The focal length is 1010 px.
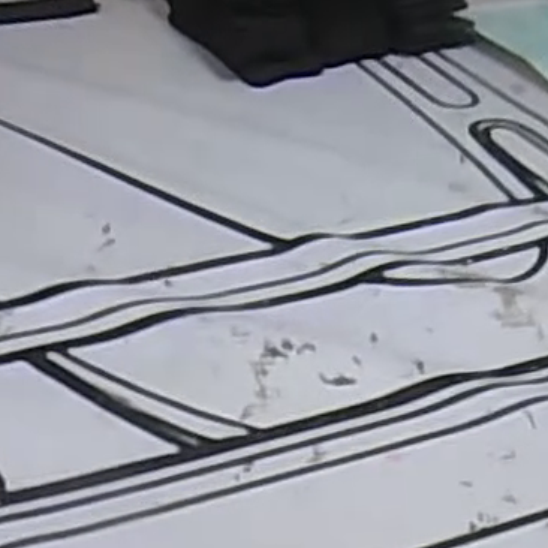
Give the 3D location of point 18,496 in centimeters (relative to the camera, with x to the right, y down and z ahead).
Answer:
(-11.7, 10.2, 45.9)

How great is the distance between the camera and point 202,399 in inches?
20.38

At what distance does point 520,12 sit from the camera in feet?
3.11

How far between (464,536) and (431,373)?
0.11m

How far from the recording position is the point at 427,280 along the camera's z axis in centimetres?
59.6

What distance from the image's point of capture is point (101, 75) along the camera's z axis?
882mm

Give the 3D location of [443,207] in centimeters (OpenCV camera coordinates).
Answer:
(11.2, -4.4, 67.4)

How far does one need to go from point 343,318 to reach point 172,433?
128mm

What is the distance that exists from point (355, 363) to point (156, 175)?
0.25 m

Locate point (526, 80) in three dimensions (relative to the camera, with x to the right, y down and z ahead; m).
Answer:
(0.207, -0.158, 0.845)

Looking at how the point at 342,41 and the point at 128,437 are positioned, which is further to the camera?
the point at 342,41

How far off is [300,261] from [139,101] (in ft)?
0.91

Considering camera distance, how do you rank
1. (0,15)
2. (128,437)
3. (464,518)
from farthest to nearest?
1. (0,15)
2. (128,437)
3. (464,518)

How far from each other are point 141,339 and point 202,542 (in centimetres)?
15.2

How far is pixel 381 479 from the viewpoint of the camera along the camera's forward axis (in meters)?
0.47

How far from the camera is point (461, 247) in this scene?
25.05 inches

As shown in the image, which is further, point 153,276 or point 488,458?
point 153,276

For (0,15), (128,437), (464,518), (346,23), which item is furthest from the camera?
(0,15)

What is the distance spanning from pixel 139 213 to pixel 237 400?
194mm

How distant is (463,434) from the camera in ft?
1.62

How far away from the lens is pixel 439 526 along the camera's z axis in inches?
17.51

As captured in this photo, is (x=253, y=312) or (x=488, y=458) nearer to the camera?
(x=488, y=458)

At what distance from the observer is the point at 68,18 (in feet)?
3.29
